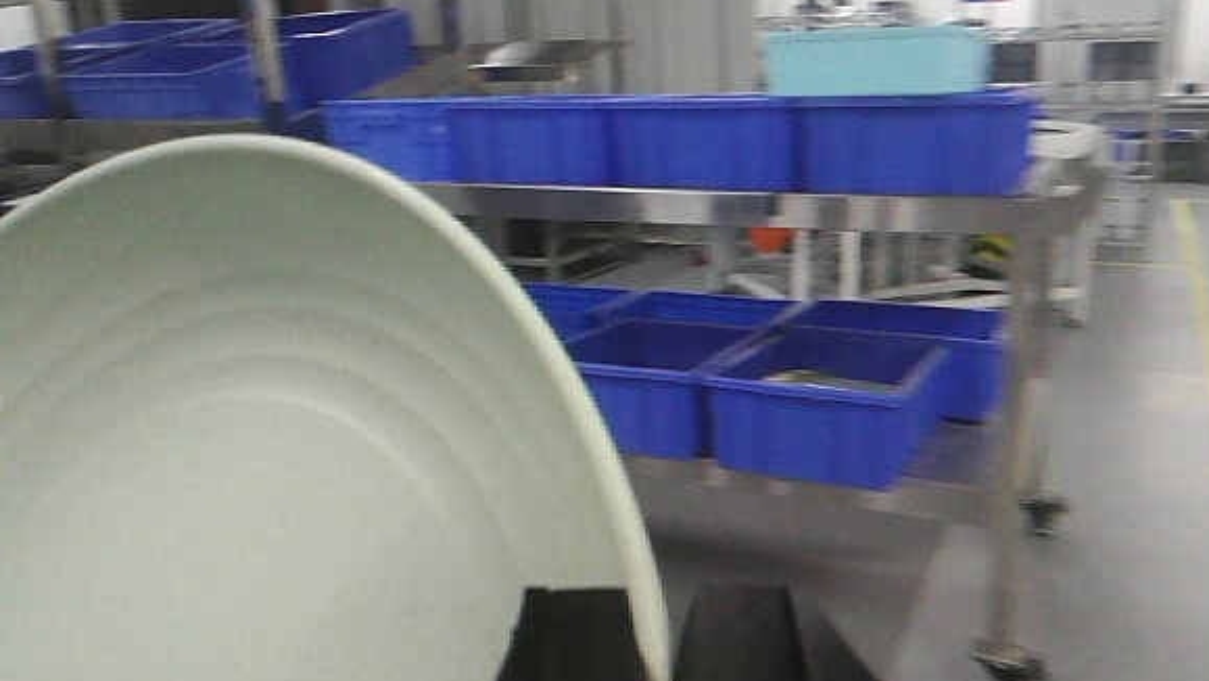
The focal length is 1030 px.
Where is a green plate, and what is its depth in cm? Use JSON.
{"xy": [274, 539], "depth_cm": 15.3}
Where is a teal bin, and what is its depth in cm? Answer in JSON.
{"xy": [878, 57], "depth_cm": 149.9}
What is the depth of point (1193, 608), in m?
2.10
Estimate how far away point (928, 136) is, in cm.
144.1
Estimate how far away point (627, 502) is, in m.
0.11
